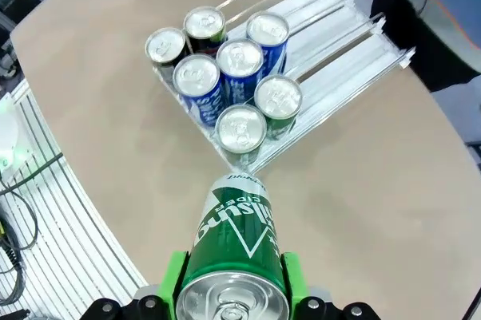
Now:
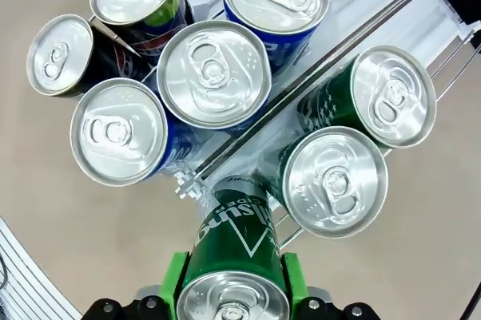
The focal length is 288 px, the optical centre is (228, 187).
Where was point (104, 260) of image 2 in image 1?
[146, 194]
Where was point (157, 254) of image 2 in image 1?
[186, 190]
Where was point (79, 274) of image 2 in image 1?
[123, 206]
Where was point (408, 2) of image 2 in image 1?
[360, 43]
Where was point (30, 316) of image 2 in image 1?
[48, 277]
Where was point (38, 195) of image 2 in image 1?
[105, 147]
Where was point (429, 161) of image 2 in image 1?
[373, 141]
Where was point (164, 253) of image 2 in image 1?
[192, 189]
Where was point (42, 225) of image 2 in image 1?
[102, 168]
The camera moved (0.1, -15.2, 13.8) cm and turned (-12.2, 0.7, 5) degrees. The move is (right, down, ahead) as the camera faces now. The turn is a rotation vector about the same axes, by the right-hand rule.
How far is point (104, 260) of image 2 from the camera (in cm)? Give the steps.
Same point in image 1: (146, 194)
Lens distortion: too large to triangulate
Depth ≈ 29.4 cm
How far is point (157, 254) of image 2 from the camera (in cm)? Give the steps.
Same point in image 1: (186, 190)
Lens distortion: small
Without the rotation = (186, 190) rotated by (12.2, -0.7, -5) degrees = (179, 132)
Parallax in y = 132 − 254 = -122 px
Pixels from centre = 132 − 187 = -55 px
Depth = (focal length × move down − pixels from centre × move ahead) ÷ parallax = (288 × (-15.2) − (-55) × 13.8) ÷ (-122) = (-4377.6 − (-759)) ÷ (-122) = -3618.6 ÷ (-122) = 29.7 cm
